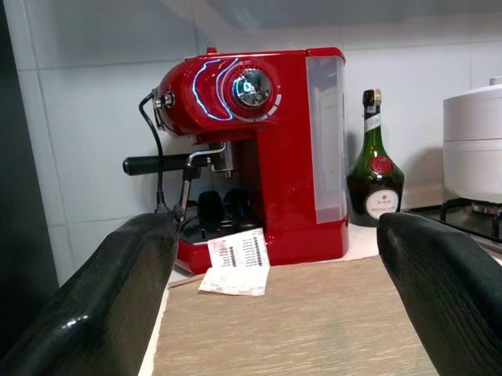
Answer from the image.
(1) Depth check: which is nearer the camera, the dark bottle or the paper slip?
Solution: the paper slip
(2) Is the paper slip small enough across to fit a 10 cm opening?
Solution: yes
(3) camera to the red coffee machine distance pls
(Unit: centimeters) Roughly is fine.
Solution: 40 cm
